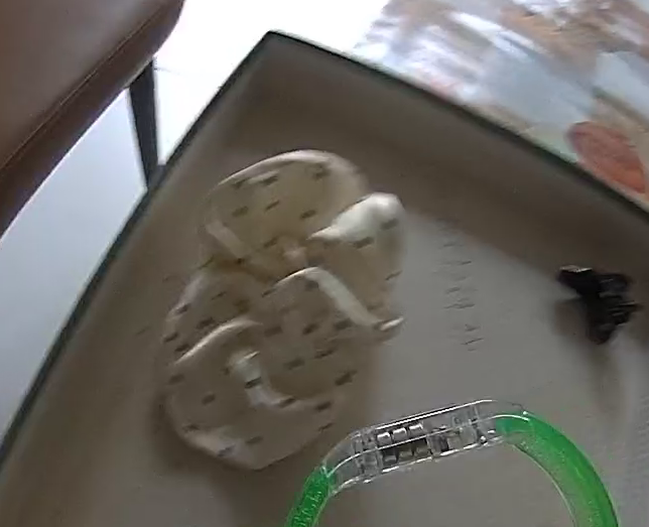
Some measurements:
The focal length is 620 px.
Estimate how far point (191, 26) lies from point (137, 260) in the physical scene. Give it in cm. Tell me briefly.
Estimated: 102.8 centimetres.
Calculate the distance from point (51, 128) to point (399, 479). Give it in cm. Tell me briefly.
Best guess: 35.5 centimetres.
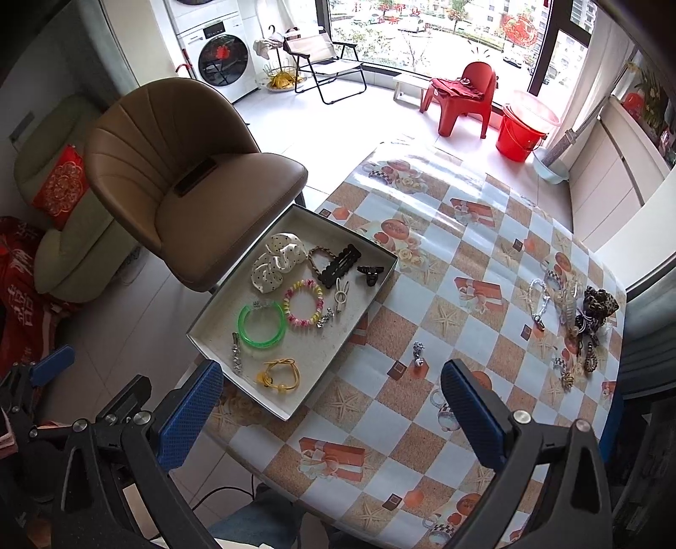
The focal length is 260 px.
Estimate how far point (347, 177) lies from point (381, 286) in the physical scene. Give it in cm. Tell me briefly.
Estimated: 26.4 centimetres.
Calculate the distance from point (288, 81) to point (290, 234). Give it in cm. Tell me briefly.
Best guess: 228.3 centimetres.
